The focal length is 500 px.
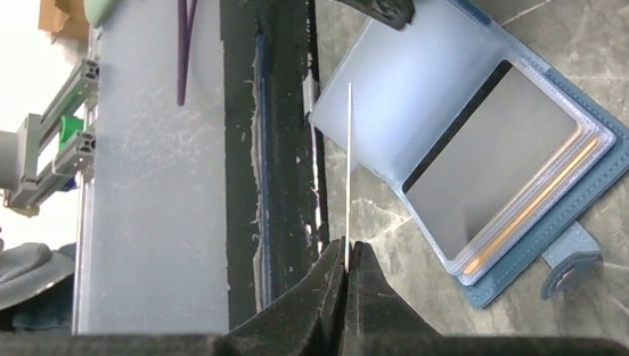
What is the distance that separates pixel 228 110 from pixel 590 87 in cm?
31.3

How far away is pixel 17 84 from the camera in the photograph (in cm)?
252.1

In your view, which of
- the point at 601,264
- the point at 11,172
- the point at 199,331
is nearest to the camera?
the point at 601,264

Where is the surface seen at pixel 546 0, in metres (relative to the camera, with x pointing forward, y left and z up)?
(0.224, -0.109, 0.084)

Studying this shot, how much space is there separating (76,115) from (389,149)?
0.763 metres

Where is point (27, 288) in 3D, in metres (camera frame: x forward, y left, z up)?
(1.015, 0.553, -0.216)

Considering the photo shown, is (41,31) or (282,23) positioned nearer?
(282,23)

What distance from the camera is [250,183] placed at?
40.0 cm

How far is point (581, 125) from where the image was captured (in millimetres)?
191

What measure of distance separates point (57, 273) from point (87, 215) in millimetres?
383

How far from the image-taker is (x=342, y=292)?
10.2 cm

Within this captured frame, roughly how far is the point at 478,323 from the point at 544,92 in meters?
0.112

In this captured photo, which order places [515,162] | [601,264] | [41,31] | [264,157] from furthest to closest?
[41,31] > [264,157] > [515,162] > [601,264]

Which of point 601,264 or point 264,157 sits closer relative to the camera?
point 601,264

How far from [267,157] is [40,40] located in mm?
2718

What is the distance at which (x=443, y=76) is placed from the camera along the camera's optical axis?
0.241 meters

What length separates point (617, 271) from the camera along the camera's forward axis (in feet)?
0.600

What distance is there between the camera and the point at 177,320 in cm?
47.6

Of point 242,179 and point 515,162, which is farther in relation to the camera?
point 242,179

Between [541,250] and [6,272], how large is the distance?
1.077 metres

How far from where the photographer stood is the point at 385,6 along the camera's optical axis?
0.217 meters

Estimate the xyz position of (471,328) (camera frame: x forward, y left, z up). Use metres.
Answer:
(0.232, -0.076, -0.073)

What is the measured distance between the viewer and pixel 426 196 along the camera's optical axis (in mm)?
249
